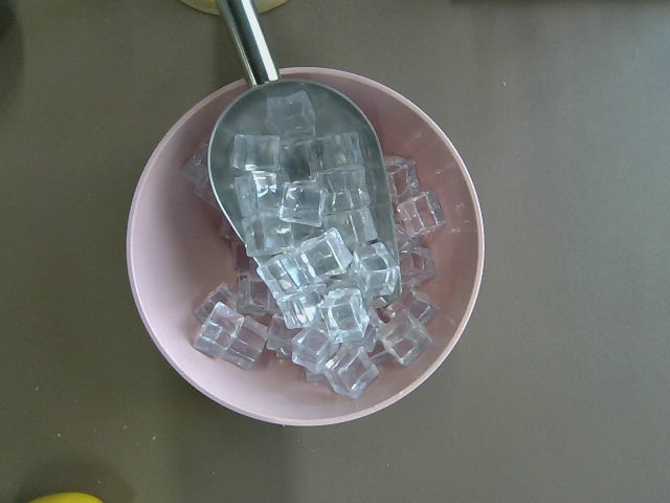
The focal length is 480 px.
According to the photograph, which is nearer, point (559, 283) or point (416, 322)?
point (416, 322)

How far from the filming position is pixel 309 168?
0.927 feet

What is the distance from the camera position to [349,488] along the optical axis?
0.365 meters

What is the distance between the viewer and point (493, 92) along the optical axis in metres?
0.368

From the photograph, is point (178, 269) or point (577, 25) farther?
point (577, 25)

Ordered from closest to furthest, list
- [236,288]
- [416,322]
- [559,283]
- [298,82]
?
[298,82] → [416,322] → [236,288] → [559,283]

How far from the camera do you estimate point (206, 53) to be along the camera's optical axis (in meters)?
0.372

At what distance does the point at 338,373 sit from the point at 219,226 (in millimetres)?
136

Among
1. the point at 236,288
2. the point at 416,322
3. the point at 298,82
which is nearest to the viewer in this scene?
the point at 298,82

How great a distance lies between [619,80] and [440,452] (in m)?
0.313

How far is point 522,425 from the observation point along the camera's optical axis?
364mm

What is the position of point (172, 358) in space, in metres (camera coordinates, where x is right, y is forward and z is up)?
(-0.092, 0.270, -0.061)

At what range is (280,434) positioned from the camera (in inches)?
14.45

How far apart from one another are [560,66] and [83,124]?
36.8 cm

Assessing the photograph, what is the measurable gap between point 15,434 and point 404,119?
37.0 centimetres

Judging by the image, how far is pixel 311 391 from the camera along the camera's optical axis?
30.4 cm

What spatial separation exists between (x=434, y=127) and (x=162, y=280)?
0.184m

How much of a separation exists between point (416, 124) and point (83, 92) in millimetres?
263

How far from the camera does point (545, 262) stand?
1.199 ft

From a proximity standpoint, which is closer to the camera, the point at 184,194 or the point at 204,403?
the point at 184,194

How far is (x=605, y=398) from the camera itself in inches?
14.31

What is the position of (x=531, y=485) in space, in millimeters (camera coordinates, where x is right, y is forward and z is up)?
(147, 363, -177)

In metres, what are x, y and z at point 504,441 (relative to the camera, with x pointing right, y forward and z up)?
(0.126, 0.364, -0.144)
